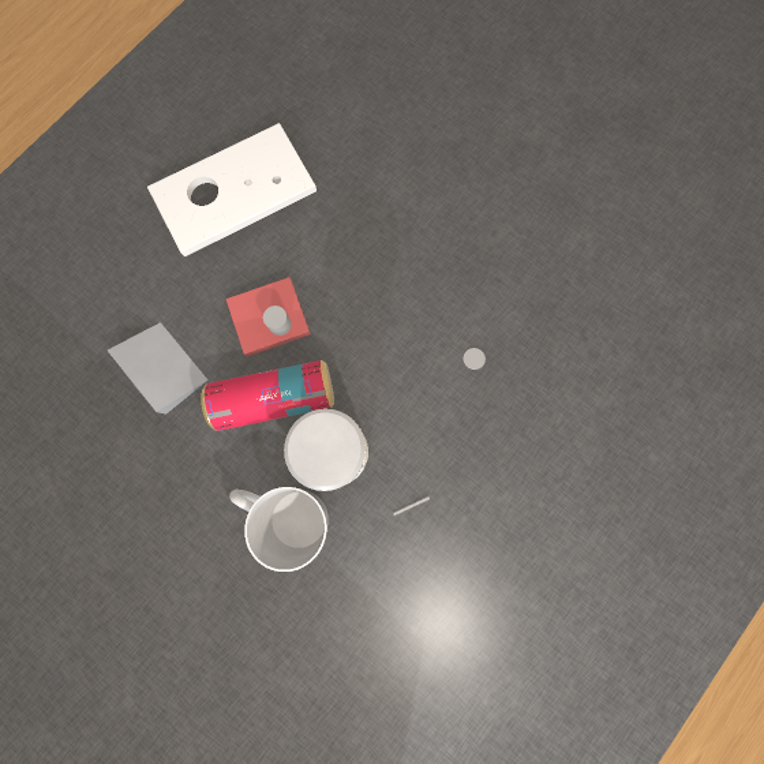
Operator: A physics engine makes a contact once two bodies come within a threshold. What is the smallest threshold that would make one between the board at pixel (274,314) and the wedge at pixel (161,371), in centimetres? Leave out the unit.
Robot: 5.2
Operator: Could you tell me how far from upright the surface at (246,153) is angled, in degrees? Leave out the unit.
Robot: 90
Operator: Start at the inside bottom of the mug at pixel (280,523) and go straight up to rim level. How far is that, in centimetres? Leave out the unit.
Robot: 7.6
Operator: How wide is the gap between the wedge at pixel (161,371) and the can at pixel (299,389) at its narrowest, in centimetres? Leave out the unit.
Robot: 2.1
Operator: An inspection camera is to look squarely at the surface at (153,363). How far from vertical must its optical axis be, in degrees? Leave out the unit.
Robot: 22
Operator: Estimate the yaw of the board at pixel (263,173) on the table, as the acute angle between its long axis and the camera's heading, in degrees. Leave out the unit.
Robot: 61
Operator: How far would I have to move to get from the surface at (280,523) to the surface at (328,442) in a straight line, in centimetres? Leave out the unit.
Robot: 14.7
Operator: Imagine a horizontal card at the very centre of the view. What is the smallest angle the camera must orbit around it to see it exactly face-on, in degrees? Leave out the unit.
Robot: 10
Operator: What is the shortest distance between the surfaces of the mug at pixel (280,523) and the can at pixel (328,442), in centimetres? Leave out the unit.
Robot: 0.7
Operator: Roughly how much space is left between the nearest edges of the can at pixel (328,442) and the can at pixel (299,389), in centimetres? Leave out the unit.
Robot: 1.0
